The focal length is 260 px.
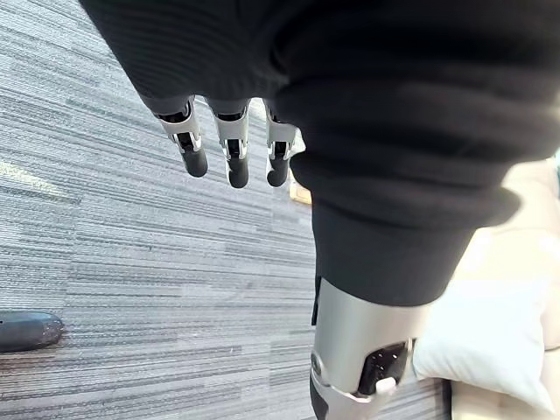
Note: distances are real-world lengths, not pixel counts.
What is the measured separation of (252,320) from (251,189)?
0.334 meters

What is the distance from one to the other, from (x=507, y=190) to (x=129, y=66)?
104 millimetres

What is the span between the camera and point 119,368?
0.491 meters

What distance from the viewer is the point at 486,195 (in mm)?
57

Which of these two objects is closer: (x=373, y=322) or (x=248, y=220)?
(x=373, y=322)

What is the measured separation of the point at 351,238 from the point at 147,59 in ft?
0.236

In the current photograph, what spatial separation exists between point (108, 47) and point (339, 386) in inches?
29.85

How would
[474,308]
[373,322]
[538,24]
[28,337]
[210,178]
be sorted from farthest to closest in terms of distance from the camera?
[474,308] → [210,178] → [28,337] → [373,322] → [538,24]

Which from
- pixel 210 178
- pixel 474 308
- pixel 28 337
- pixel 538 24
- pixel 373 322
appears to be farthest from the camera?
pixel 474 308

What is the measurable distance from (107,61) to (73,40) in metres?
0.068

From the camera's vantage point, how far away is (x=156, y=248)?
1.826ft

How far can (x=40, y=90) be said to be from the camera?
19.50 inches

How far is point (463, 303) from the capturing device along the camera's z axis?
37.99 inches

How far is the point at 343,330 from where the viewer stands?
80 mm

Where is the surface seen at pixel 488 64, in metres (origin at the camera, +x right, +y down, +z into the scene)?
(0.033, -0.025, 0.044)

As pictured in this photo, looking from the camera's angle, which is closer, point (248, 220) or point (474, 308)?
point (248, 220)

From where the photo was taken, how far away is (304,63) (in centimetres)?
5.5

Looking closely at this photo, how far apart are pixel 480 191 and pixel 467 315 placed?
1134 mm

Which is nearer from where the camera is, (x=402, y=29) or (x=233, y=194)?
(x=402, y=29)

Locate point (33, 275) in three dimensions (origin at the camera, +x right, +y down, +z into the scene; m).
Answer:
(-0.428, 0.097, 0.446)

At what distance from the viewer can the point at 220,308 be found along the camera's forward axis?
2.000ft

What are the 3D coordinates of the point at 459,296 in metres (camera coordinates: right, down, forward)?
(0.641, 0.289, 0.980)

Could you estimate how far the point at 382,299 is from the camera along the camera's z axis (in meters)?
0.071
